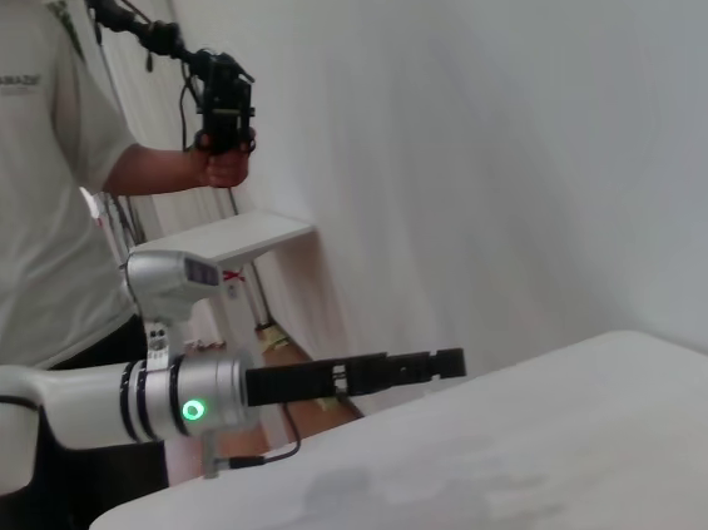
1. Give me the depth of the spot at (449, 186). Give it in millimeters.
Roughly 1192 millimeters from the viewpoint.
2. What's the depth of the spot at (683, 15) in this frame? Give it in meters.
Approximately 0.660 meters.
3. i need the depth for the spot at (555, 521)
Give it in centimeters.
Around 57.3 centimeters.
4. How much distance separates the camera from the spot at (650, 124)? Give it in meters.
About 0.738 meters.
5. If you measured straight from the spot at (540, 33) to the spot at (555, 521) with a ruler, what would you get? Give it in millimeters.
536 millimeters or so.
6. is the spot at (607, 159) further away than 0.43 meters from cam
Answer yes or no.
yes
